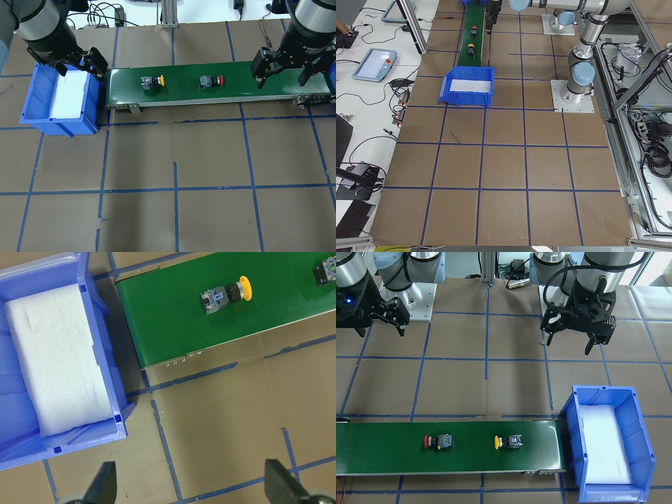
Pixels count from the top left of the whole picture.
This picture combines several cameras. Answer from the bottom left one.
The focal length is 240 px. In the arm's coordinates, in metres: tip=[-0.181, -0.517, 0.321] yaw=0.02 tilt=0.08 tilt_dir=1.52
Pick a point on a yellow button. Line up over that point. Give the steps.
Yellow button: pixel (227, 294)
Spot straight below the gripper: (175, 403)
Error right in the picture ≈ 0.087 m
Error up in the picture ≈ 0.192 m
Picture right, in the arm's axes = (cos(yaw), sin(yaw)) = (cos(0.02), sin(0.02)) = (1.000, 0.020)
Picture up, in the arm's axes = (-sin(yaw), cos(yaw)) = (-0.020, 1.000)
Move = error right * picture right + error up * picture up = 0.087 * (1.000, 0.020) + 0.192 * (-0.020, 1.000) = (0.083, 0.194) m
Target = tip + move = (-0.181, -0.517) + (0.083, 0.194) = (-0.098, -0.323) m
Distance to move = sqrt(0.083^2 + 0.194^2) = 0.211 m
Lined up to begin with (within 0.02 m)? 0.211 >= 0.02, so no
